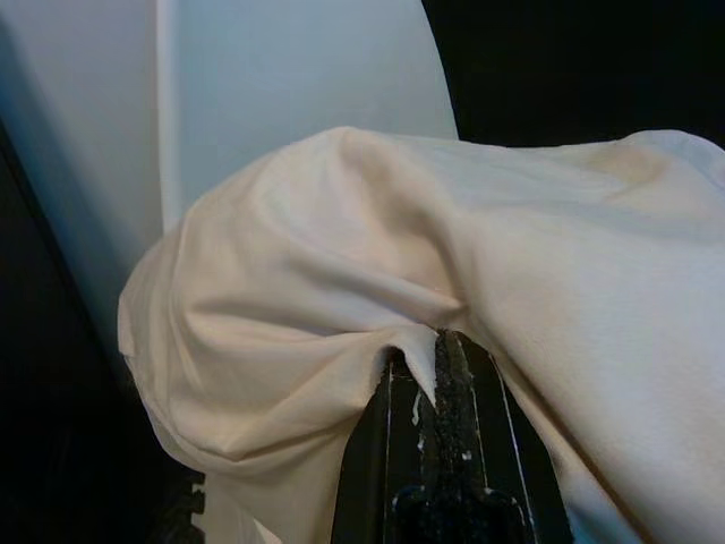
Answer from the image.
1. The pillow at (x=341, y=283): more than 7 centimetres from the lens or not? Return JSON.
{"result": true}
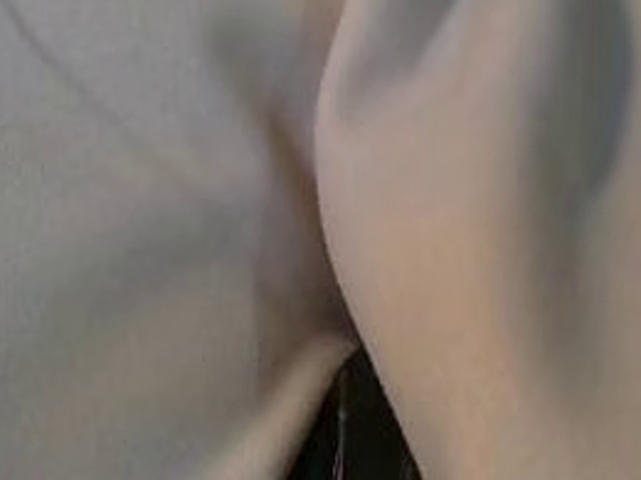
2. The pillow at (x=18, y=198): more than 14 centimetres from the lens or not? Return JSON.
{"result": false}
